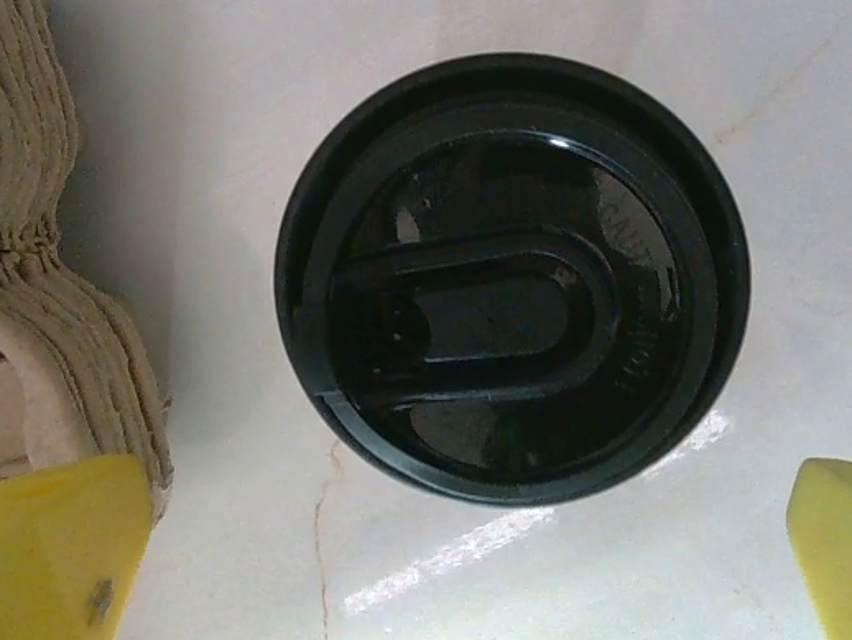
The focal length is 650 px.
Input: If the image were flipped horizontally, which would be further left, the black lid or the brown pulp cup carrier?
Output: The black lid.
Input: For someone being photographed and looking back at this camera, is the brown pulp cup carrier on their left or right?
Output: Right.
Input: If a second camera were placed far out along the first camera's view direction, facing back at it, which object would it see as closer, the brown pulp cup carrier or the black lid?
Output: The brown pulp cup carrier.
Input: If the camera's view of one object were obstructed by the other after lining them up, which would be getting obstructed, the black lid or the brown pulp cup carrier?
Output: The brown pulp cup carrier.
